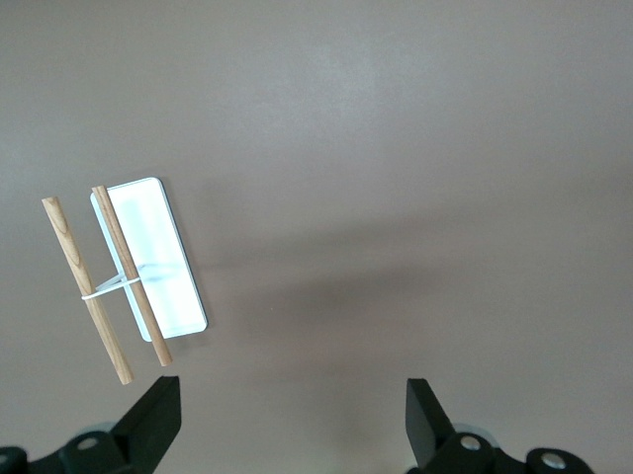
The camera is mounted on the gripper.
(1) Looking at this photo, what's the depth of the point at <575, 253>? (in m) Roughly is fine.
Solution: approximately 0.53 metres
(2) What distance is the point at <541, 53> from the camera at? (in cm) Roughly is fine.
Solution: approximately 47 centimetres
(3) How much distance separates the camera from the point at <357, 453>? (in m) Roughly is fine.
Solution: approximately 0.63 metres
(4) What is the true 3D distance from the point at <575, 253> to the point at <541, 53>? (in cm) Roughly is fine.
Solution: approximately 27 centimetres
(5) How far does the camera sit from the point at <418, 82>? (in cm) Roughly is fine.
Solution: approximately 49 centimetres
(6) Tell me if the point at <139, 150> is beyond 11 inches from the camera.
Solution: yes
